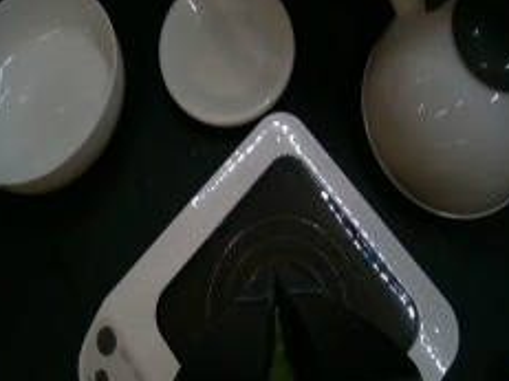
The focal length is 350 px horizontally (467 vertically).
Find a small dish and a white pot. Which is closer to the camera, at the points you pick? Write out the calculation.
Small dish: pixel (232, 42), depth ≈ 25.1 cm
White pot: pixel (461, 95), depth ≈ 18.6 cm
Comparison: 18.6 < 25.1
Closer: white pot
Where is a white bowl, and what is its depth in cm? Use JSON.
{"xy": [42, 84], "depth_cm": 24.5}
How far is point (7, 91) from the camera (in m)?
0.242
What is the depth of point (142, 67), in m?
0.254
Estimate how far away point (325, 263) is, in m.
0.191
